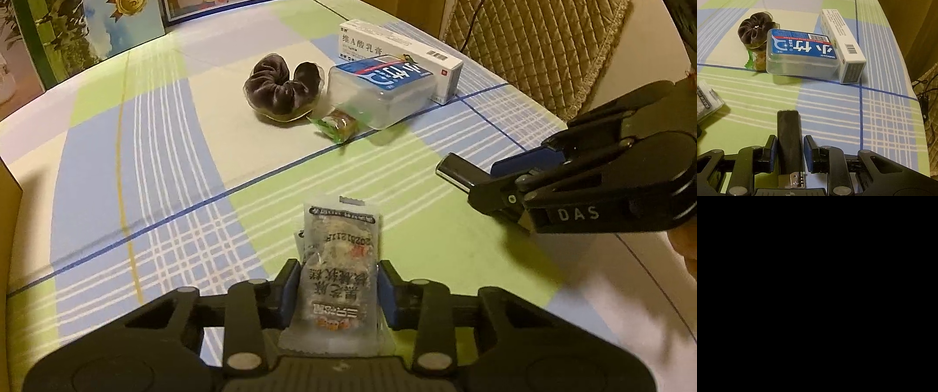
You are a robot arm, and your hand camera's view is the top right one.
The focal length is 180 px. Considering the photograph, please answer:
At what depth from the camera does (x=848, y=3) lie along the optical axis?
376mm

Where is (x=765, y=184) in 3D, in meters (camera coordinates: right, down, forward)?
(-0.041, 0.073, 0.133)

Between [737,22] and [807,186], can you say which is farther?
[737,22]

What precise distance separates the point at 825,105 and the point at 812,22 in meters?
0.18

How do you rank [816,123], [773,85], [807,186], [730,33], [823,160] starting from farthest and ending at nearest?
[730,33]
[773,85]
[816,123]
[807,186]
[823,160]

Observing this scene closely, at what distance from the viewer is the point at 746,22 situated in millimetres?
233

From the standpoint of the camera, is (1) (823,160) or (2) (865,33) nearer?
(1) (823,160)

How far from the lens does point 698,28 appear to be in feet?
0.89

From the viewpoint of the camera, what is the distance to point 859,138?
0.614 ft

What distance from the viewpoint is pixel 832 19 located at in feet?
0.81

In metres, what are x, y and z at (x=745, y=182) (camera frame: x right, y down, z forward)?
(-0.027, 0.033, 0.059)

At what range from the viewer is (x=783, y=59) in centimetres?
19.1

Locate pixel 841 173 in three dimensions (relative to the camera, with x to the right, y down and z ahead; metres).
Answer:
(0.011, 0.032, 0.072)

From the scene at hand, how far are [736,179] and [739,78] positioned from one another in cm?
17.7

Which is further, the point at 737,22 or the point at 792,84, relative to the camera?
the point at 737,22

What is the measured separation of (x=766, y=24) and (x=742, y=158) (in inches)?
7.96

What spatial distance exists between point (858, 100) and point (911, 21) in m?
0.58

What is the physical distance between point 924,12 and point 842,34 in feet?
1.86

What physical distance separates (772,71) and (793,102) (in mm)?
43

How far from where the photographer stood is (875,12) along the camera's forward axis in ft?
1.21

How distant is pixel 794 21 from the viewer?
30.2 centimetres

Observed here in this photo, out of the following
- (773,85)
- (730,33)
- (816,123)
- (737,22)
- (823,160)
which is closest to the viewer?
(823,160)

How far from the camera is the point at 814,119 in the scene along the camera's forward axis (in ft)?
0.64
